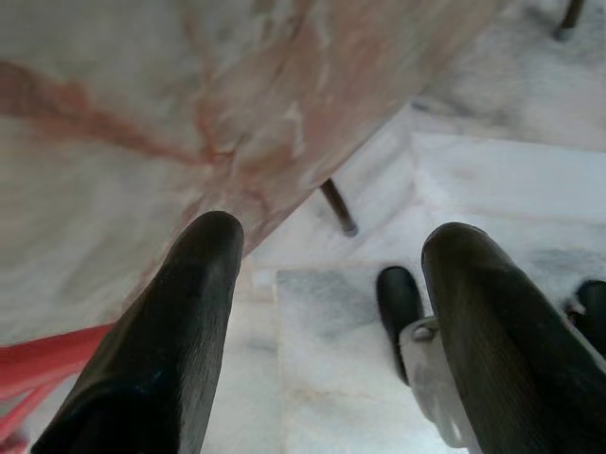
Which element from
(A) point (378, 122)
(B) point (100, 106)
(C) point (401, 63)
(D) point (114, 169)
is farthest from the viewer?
(A) point (378, 122)

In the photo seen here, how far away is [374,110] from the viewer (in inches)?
13.66

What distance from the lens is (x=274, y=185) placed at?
31.1 centimetres

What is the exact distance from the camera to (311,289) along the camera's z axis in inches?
25.50

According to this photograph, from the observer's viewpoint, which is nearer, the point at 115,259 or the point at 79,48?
the point at 79,48

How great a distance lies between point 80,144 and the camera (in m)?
0.140

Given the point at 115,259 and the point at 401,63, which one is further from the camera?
the point at 401,63

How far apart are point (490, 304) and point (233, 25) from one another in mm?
136

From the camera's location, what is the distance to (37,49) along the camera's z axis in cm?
10.5

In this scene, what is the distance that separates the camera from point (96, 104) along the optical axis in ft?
0.432

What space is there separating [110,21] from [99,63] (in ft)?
0.047

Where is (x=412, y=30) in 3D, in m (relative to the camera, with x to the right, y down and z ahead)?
(0.079, -0.137, 0.270)

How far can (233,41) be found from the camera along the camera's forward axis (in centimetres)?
15.5

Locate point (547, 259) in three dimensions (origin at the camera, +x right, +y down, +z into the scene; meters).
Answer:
(0.389, 0.055, 0.595)

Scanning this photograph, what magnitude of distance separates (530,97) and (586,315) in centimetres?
35.2

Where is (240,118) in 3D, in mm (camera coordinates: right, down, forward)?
(-31, -55, 198)

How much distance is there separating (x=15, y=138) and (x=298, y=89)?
0.141 metres

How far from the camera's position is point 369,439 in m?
0.612

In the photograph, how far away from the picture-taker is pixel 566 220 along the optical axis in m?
0.592

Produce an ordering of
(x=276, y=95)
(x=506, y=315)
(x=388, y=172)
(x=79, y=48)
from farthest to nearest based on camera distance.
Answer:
(x=388, y=172) > (x=276, y=95) > (x=79, y=48) > (x=506, y=315)

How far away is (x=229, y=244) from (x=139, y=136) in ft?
0.294

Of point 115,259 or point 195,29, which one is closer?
point 195,29

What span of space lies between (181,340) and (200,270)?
1.7 cm
